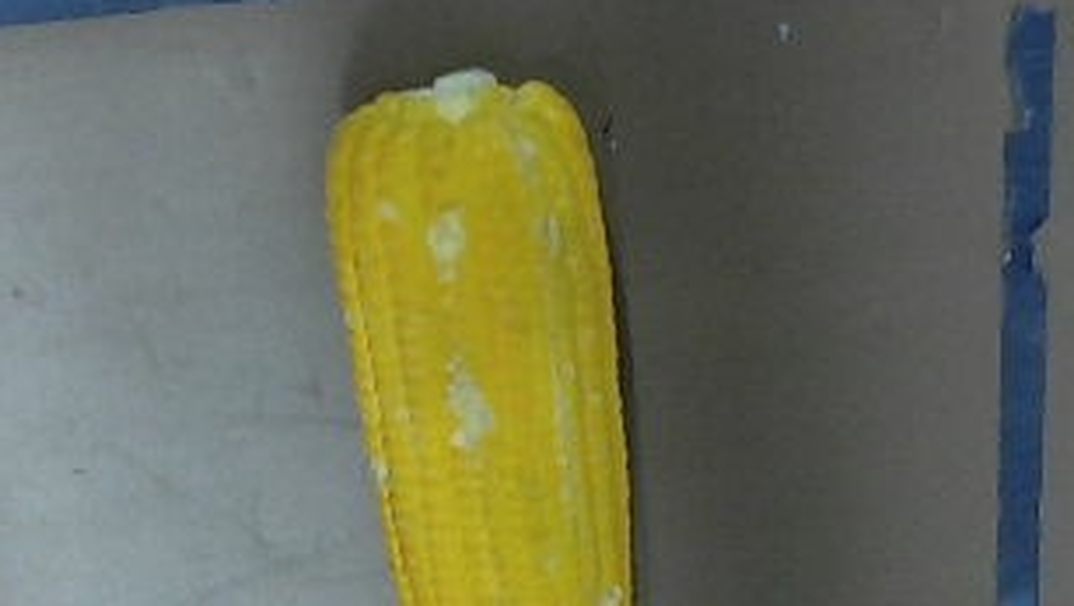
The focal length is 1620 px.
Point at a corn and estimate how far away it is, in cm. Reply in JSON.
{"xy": [463, 197], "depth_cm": 27.9}
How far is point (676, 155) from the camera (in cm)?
32.7
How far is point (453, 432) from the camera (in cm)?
29.5
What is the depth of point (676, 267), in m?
0.335
